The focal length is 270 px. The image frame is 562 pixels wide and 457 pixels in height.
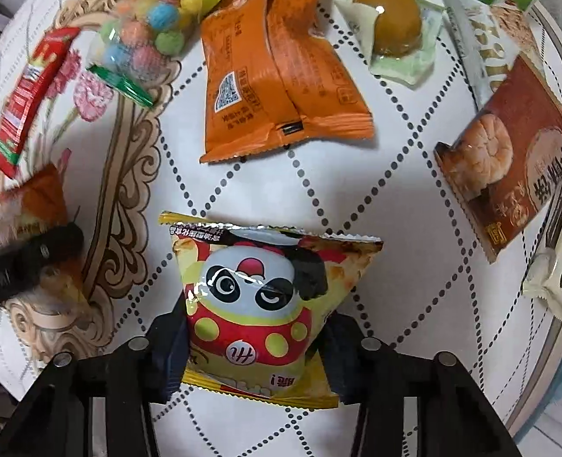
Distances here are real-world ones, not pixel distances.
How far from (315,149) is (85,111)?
0.467 ft

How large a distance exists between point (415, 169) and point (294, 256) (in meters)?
0.07

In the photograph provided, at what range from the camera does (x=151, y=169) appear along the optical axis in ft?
0.40

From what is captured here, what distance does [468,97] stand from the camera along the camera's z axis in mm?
104

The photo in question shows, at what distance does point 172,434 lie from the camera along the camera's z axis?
0.12 m

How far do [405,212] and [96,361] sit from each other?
13.1 cm

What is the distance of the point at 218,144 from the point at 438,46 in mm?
133

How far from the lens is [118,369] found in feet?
0.19

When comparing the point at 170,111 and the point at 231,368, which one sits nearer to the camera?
the point at 231,368

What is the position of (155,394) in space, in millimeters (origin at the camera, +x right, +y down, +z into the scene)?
(-35, 49, 61)

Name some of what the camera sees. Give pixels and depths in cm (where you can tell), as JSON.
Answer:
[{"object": "flat orange packet", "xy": [277, 70], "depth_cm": 9.8}, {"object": "candy-ball pouch", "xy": [151, 26]}, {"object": "panda snack bag", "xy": [264, 301], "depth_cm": 8.2}]

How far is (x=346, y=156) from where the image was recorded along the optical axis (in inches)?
4.41

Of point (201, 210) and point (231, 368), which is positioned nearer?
point (231, 368)

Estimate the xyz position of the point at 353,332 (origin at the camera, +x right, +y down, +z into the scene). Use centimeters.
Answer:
(2.6, 3.6, 8.6)

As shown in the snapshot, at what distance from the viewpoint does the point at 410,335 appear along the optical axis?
4.33 inches

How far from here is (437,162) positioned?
0.348 feet

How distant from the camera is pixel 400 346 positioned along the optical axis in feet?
0.36
